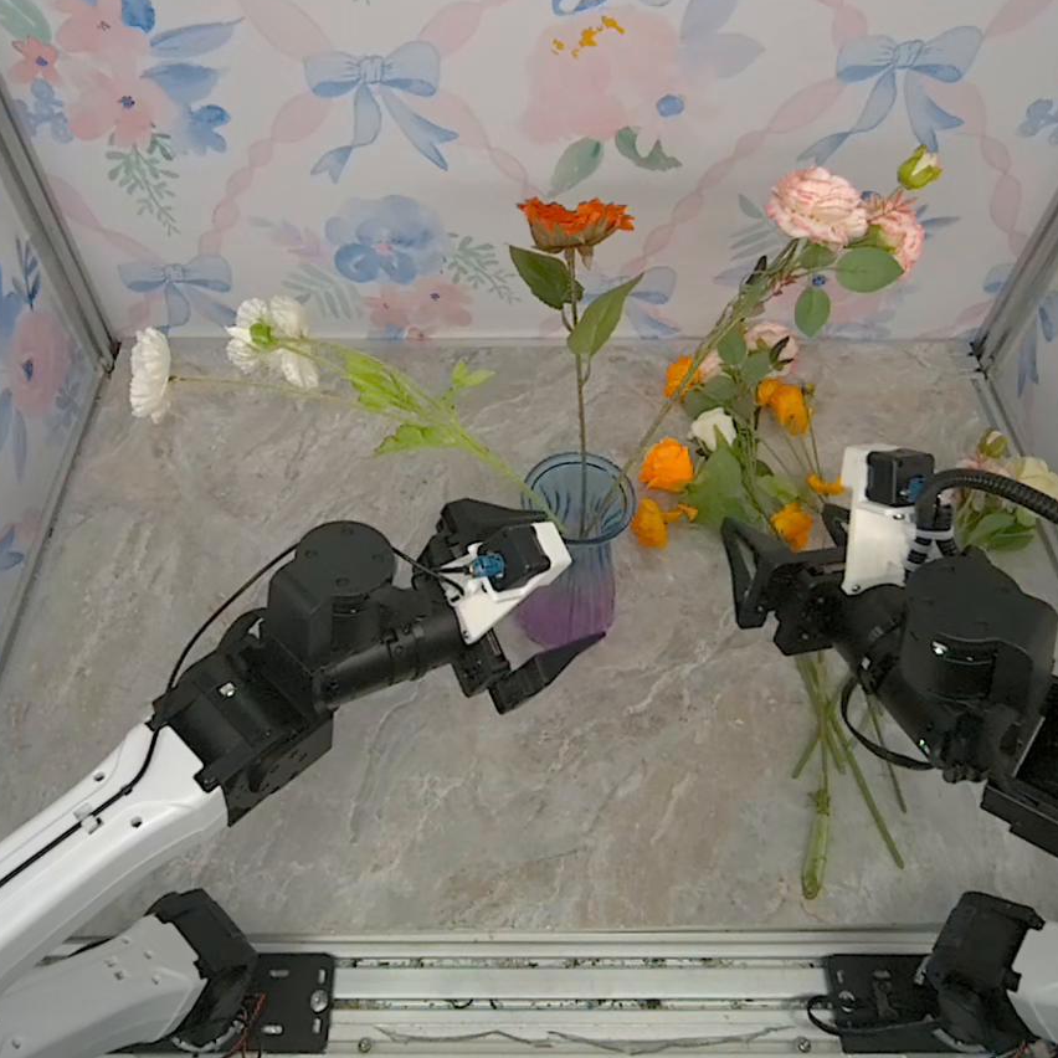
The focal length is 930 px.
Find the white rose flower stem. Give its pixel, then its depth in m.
(703, 425), 1.106 m
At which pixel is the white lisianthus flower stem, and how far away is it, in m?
(275, 353), 0.703 m
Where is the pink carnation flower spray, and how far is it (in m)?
(823, 226), 0.703 m
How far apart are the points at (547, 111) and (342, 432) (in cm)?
44.8
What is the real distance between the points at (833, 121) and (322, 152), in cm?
57.0
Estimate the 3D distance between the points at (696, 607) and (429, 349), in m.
0.49
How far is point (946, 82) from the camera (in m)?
0.98
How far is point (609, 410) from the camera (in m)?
1.17
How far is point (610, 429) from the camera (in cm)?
114.7
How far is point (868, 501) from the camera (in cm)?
57.1
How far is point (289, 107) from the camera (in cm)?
101.0
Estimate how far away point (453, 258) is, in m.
1.17
